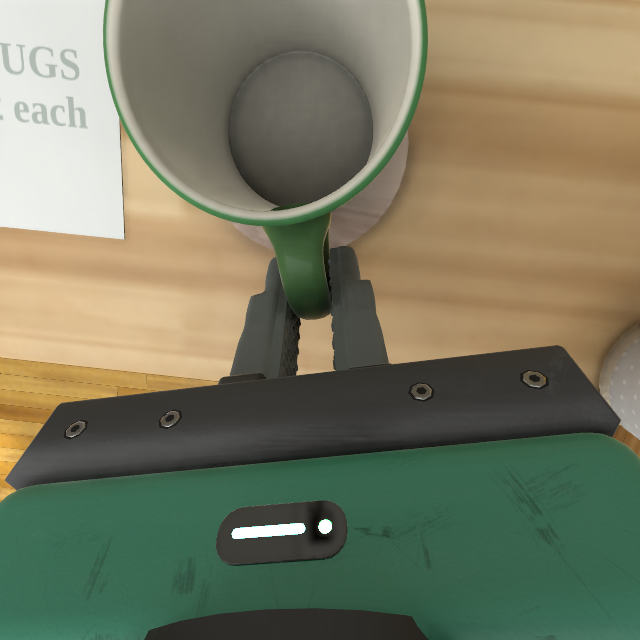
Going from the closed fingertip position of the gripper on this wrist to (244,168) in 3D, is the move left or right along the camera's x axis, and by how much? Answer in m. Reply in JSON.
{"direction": "left", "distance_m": 0.034}

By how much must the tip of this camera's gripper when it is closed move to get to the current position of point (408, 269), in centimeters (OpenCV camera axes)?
(5.3, -0.8, 5.3)

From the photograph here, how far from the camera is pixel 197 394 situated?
0.081 m

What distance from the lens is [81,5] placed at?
18.6 centimetres

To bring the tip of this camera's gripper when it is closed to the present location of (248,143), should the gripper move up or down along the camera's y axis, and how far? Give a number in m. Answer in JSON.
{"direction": "up", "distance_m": 0.063}

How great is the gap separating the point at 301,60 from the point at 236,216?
112 millimetres

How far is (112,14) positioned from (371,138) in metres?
0.113

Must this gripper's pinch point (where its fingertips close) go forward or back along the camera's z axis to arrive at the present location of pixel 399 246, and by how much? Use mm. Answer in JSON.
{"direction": "forward", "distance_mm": 49}

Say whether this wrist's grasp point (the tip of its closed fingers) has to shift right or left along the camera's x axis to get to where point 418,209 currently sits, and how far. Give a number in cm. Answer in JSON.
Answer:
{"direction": "right", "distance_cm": 5.6}

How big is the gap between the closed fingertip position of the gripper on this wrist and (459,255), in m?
0.096

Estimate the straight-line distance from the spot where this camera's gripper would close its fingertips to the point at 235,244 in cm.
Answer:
7.4

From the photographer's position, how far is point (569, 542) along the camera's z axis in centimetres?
4.8

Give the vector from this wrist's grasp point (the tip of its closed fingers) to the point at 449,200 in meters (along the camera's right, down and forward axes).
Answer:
(0.073, -0.044, 0.042)

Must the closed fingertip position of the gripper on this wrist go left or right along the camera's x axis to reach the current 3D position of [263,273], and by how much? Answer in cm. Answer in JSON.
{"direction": "left", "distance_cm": 3.1}

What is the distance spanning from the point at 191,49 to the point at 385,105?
68 millimetres

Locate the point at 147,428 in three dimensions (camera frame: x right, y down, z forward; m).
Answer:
(-0.035, 0.022, 0.075)

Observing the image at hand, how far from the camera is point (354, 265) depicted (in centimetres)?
14.2

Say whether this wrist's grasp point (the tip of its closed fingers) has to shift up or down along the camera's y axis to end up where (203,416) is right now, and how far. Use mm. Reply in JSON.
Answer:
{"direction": "down", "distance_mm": 41}

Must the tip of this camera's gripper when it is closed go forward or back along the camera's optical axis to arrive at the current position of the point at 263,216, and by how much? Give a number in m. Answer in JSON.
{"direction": "back", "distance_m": 0.063}

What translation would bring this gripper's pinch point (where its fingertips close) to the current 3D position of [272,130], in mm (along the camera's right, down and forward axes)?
(-20, -68, 13)
